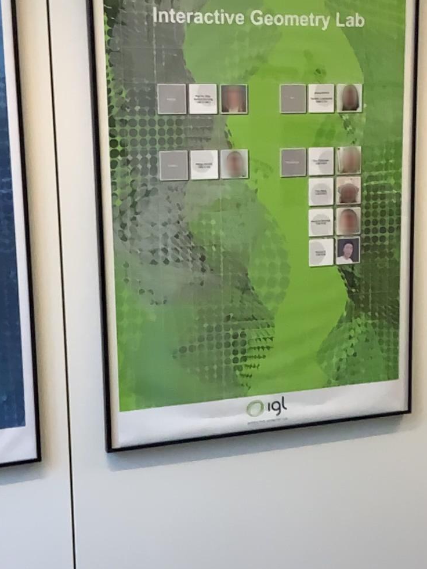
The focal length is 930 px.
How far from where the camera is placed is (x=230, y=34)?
7.86 ft

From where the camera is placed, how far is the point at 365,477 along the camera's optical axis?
9.05 feet

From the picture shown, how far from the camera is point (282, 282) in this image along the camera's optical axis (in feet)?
8.37

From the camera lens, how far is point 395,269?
266 cm

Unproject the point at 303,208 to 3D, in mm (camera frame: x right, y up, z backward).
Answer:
(248, 209, -2535)

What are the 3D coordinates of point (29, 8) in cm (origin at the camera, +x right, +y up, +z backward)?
(-44, 67, -225)

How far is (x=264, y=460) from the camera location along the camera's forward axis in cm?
264

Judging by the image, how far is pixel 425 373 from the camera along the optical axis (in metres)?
2.77

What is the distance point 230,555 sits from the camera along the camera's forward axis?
266 cm

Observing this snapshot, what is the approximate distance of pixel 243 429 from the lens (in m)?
2.59

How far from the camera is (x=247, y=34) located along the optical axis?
241cm

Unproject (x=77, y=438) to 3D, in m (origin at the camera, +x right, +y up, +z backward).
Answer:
(-0.36, -0.41, -2.45)

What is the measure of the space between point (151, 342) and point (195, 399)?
206mm
